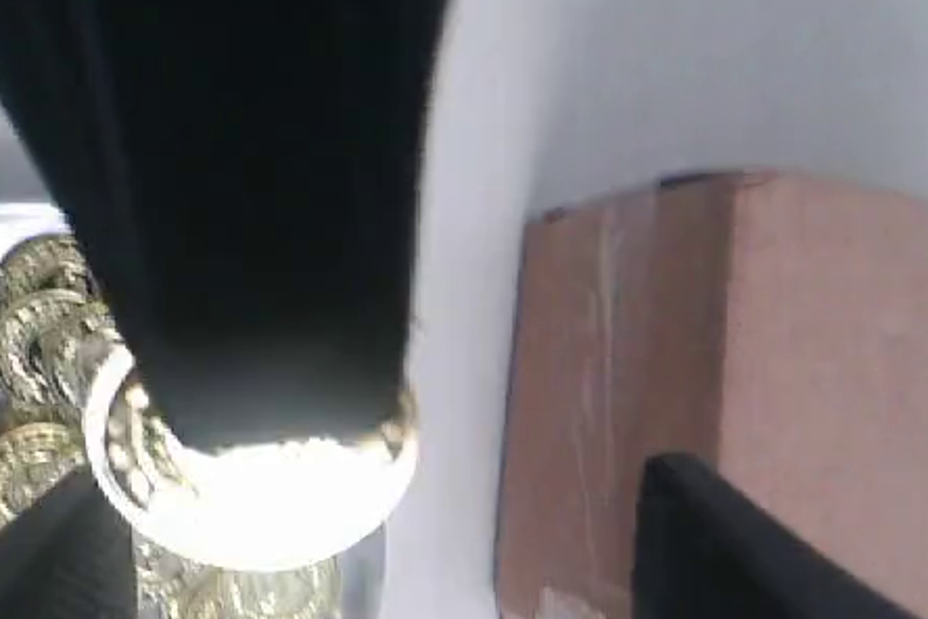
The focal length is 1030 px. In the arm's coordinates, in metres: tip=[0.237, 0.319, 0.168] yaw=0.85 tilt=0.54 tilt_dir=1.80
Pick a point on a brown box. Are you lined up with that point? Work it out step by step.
Brown box: pixel (751, 419)
Spot straight below the gripper: (155, 404)
Offset right in the image ≈ 0.119 m
Offset up in the image ≈ 0.004 m
Image right, in the arm's axes = (cos(yaw), sin(yaw)) = (cos(0.85), sin(0.85)) = (0.660, 0.751)
Image up, in the arm's axes = (-sin(yaw), cos(yaw)) = (-0.751, 0.660)
Move = offset right · image right + offset up · image up = 0.119 · (0.660, 0.751) + 0.004 · (-0.751, 0.660) = (0.076, 0.092) m
New position = tip + move = (0.237, 0.319) + (0.076, 0.092) = (0.313, 0.411) m
Distance to move = √(0.076² + 0.092²) = 0.119 m
Lined up (within 0.02 m)? 0.119 ≥ 0.02, so no
